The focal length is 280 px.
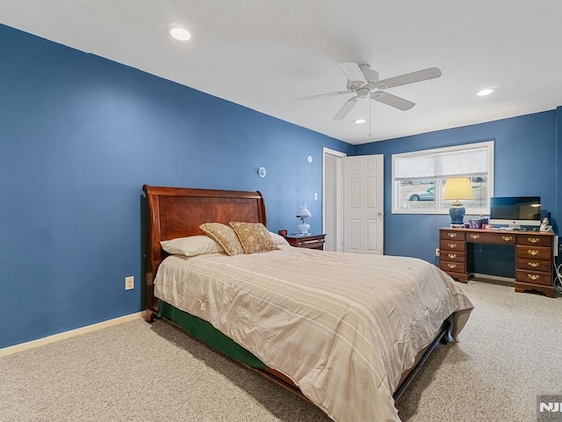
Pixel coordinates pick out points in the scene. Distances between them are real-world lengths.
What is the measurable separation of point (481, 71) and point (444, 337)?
8.38 feet

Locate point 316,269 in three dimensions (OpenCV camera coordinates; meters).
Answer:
(0.26, 0.44, 2.09)

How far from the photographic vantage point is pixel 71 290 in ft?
8.04

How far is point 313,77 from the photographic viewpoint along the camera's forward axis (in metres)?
2.91

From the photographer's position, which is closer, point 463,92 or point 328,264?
point 328,264

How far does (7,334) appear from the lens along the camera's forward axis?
84.8 inches

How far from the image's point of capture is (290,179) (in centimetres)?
452

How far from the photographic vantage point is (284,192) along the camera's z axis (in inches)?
174

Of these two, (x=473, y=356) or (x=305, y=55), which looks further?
(x=305, y=55)

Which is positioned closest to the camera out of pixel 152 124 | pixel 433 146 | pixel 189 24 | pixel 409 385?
pixel 409 385

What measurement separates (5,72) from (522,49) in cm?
420

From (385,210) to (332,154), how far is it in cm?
151

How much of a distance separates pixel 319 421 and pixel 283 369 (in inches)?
12.1

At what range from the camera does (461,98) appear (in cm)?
343

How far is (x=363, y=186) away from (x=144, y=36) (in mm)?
4350

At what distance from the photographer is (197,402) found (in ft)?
5.31

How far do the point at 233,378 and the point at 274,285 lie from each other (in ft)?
2.32

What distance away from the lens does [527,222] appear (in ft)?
12.5

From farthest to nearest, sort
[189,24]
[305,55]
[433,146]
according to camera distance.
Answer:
[433,146], [305,55], [189,24]

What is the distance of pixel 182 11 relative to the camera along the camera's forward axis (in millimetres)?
1963

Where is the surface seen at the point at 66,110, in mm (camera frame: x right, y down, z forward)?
(-1850, -868, 2430)

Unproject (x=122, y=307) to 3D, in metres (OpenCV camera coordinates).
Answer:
(-1.56, 0.95, 2.76)

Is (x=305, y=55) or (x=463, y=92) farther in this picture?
(x=463, y=92)
